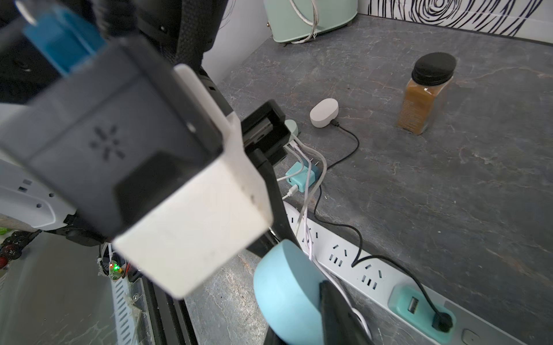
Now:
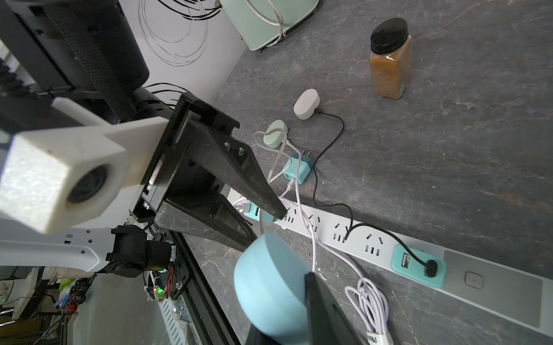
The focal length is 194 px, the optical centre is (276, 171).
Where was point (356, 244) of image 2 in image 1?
[354, 272]
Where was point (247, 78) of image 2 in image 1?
[265, 68]
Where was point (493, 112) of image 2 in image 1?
[508, 174]
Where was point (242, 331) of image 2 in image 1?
on the gripper
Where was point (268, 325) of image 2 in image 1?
moved
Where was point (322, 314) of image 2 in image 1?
on the gripper
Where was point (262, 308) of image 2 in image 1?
moved
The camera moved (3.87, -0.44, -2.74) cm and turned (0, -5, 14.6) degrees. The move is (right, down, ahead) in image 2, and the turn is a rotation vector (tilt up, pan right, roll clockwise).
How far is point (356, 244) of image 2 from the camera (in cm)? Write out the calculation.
Same point in image 1: (354, 272)
Lens distortion: small, but non-square pixels can throw off triangulation
Depth by eye ≈ 28.0 cm
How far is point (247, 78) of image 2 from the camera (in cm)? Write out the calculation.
Same point in image 1: (265, 68)
Lens distortion: small, but non-square pixels can throw off triangulation
Depth by eye ≈ 64.0 cm
